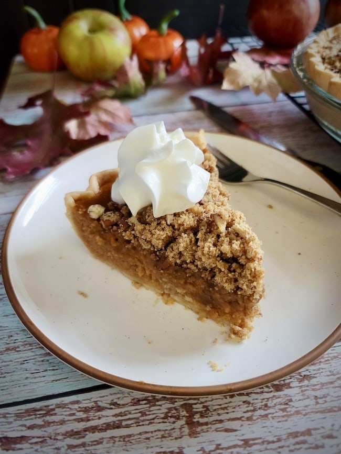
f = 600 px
The span of the swirl of whipped cream located at (159, 170) from edge to edge is 52 mm.
